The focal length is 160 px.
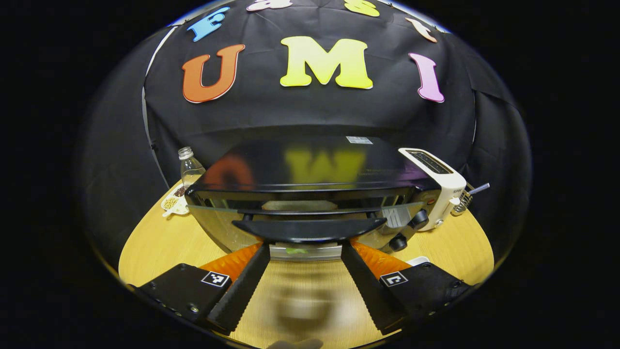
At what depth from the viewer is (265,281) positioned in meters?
0.20

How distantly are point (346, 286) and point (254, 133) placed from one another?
22.13 inches

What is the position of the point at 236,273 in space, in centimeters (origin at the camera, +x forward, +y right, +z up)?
(7.8, -4.9, -7.2)

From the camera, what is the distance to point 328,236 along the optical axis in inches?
4.25

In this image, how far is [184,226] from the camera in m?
0.29

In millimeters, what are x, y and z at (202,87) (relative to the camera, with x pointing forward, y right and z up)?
(389, -415, 407)

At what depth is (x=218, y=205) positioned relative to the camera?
16.1 centimetres

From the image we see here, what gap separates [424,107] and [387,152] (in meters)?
0.53

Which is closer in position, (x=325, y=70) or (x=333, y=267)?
(x=333, y=267)

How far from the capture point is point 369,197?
0.14 m

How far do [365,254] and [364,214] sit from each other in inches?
1.64

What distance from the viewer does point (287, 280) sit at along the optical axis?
206mm

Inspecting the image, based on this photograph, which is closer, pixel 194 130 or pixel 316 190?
pixel 316 190

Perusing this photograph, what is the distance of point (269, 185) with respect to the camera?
5.73 inches

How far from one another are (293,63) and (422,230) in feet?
2.25

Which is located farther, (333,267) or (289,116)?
(289,116)

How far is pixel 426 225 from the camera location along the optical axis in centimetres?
25.0

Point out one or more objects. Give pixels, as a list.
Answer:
- clear bottle (190, 166)
